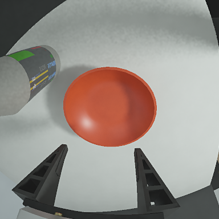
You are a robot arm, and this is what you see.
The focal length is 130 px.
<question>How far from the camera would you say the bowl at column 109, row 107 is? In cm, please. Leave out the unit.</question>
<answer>18.7</answer>
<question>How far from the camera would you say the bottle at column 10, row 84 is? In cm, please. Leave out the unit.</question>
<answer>7.9</answer>
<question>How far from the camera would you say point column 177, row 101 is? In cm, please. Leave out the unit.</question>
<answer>18.1</answer>
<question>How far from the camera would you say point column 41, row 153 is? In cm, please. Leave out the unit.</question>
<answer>26.6</answer>
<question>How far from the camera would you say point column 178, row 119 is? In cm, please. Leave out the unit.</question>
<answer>19.8</answer>
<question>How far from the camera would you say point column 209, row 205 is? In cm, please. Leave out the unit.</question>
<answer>30.7</answer>
